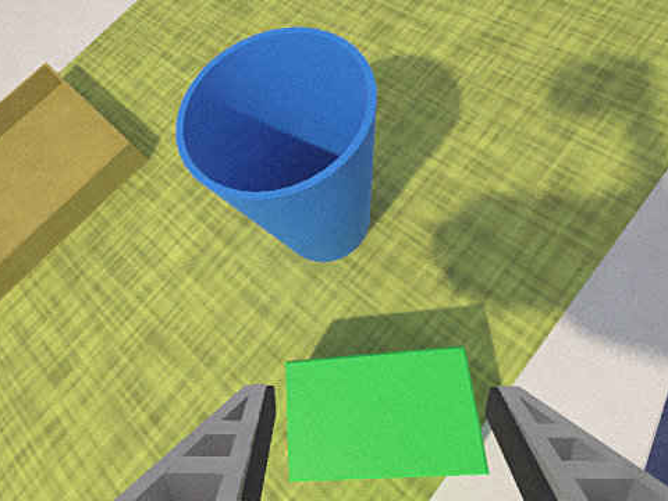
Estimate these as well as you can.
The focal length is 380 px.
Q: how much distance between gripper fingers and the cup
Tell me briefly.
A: The gap is 6.0 inches.
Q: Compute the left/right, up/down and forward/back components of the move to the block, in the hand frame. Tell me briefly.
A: 0.4 inches to the right, 2.4 inches down and 2.1 inches forward.
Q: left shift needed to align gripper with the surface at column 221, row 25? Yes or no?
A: yes
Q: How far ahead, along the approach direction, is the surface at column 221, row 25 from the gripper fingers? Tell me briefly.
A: Estimated 11.7 inches.
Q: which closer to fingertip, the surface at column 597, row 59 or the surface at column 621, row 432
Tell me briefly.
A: The nearer one: the surface at column 621, row 432.
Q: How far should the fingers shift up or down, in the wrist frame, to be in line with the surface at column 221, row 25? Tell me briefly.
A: The surface at column 221, row 25 is 4.4 inches up.
